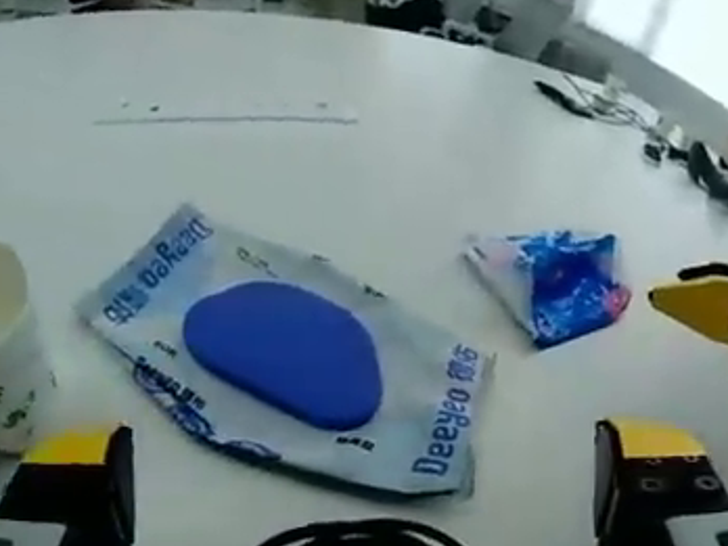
Compare the depth of the white table at (266, 61) and the small blue wrapper at (553, 279); which is closer to the camera? Format: JSON

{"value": "small blue wrapper"}

does point (567, 212) sit closer to the lens than point (678, 440) does
Format: JSON

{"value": false}

camera to the thin white strip at (229, 114) distance pls
Report lengths in cm. A rough figure will do. Format: JSON

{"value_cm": 44}

How far apart, point to point, are the small blue wrapper at (553, 279) and point (595, 243) in cm? A rough figure will do. Format: JSON

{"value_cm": 7}

Of point (342, 513) and point (455, 406), is the latter farther from the camera? Format: JSON

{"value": true}

For this image, is point (595, 243) less than 20 centimeters away from the camera? Format: JSON

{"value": false}

What is the depth value of point (672, 72) in cm? A rough figure will do. Format: JSON

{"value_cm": 173}

